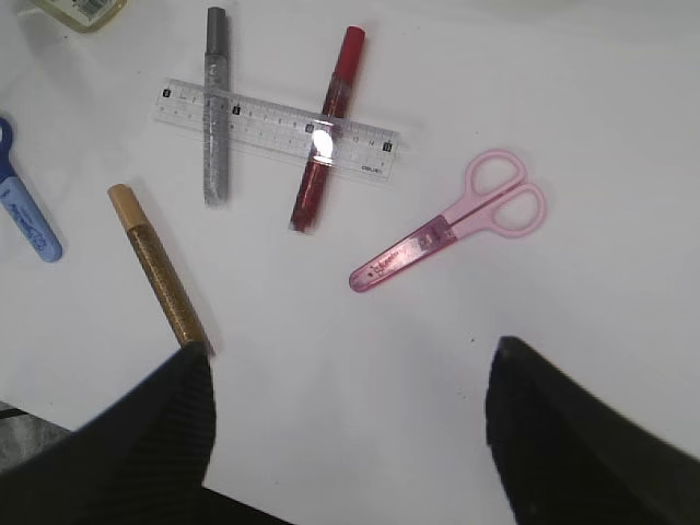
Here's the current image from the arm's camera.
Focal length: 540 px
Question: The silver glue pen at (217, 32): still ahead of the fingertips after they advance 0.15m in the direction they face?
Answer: yep

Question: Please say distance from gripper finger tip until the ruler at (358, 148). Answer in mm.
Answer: 216mm

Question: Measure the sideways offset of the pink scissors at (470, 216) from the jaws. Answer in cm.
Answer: 7.6cm right

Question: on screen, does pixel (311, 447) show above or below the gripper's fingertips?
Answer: below

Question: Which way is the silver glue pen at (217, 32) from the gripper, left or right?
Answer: left

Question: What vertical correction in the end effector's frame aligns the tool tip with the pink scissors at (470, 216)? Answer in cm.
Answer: 4.3cm down

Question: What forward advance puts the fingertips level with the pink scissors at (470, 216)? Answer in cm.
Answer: 19.2cm

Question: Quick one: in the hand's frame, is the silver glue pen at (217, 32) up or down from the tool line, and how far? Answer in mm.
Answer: 52mm up

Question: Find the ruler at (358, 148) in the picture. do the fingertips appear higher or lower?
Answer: lower

